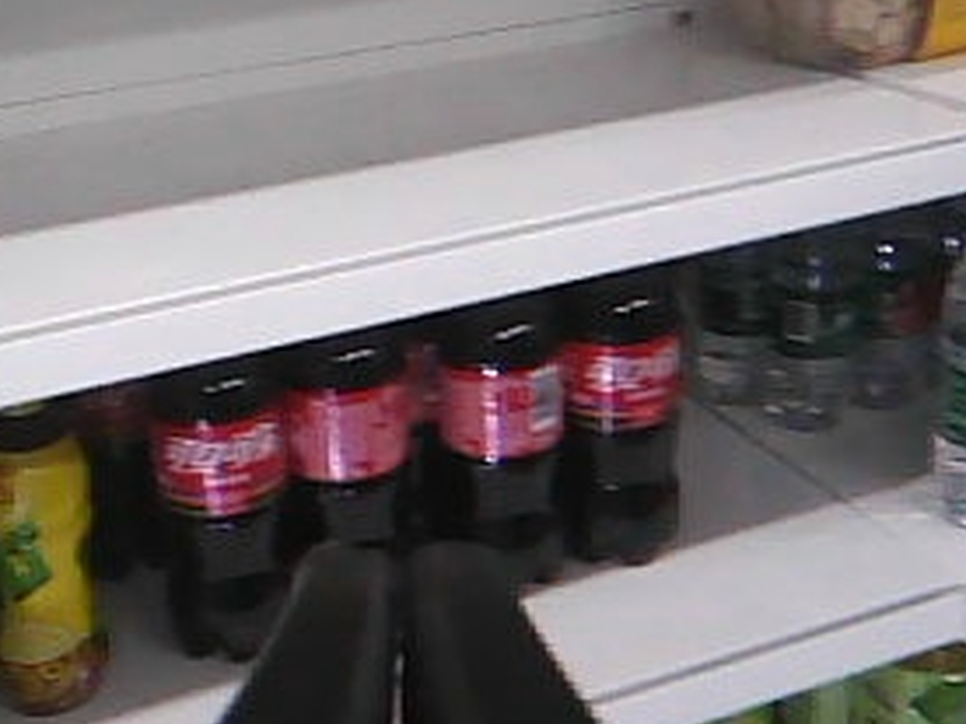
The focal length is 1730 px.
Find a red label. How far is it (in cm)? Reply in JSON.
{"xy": [344, 435], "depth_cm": 101.8}
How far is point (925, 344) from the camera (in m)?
1.319
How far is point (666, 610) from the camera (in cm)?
107.8
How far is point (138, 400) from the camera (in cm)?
102.2
